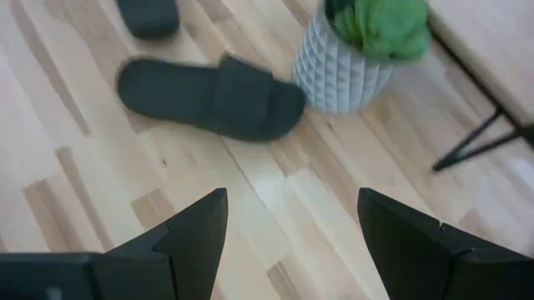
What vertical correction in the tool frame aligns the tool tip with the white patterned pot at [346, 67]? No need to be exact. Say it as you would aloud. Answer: up: thirty-eight millimetres
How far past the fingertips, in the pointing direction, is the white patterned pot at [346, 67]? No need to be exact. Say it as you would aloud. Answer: two hundred twenty-three millimetres
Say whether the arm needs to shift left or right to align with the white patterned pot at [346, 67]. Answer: right
